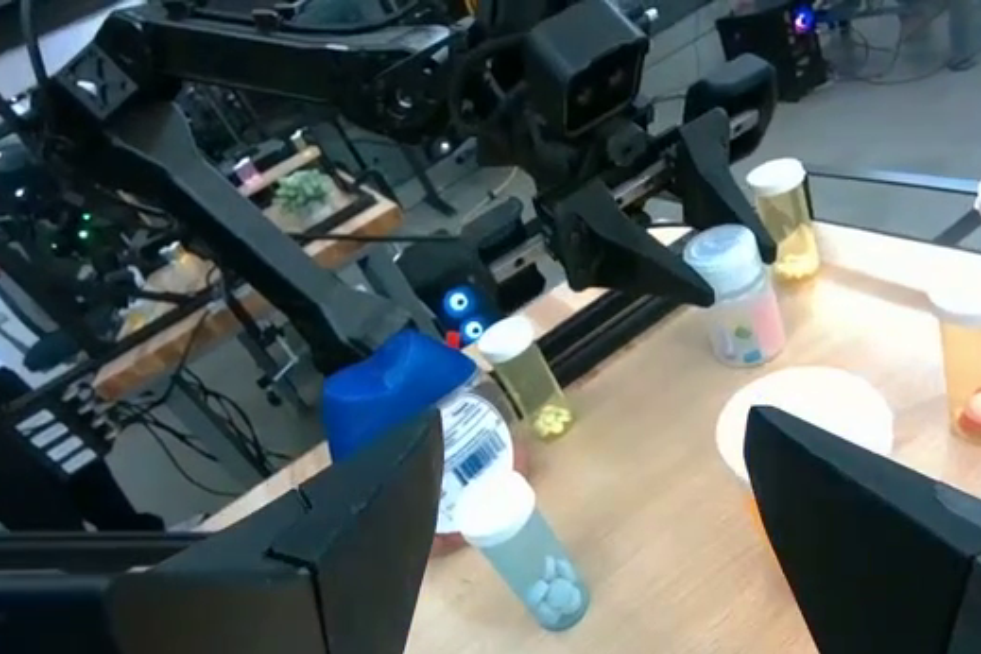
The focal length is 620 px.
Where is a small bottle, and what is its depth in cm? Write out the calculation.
Position in the image: (505, 530)
Endpoints: (499, 574), (551, 529)
Size in pixels = √((551 − 499)² + (574 − 529)²) = 69 px
True size ≈ 2.2 cm
Distance = focal length × true size ÷ size in pixels = 620 × 2.2 ÷ 69 = 19.8 cm
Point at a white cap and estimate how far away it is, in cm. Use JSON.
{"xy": [980, 299], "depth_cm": 18.3}
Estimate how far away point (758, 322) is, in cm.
28.1
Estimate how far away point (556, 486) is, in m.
0.280
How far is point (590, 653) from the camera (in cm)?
20.9
